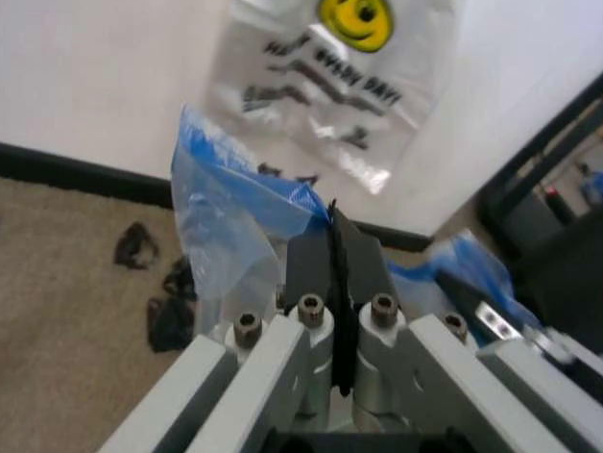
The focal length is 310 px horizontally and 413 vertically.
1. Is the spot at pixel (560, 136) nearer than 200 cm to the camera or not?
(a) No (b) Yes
(b)
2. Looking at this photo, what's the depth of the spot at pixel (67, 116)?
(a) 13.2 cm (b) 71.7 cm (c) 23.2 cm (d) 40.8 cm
(d)
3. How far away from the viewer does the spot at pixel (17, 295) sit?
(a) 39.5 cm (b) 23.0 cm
(a)
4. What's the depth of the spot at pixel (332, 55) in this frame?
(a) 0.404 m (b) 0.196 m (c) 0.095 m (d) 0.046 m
(a)
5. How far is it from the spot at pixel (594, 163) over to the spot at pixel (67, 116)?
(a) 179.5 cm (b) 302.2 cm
(b)
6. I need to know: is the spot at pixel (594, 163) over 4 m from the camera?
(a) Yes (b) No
(b)
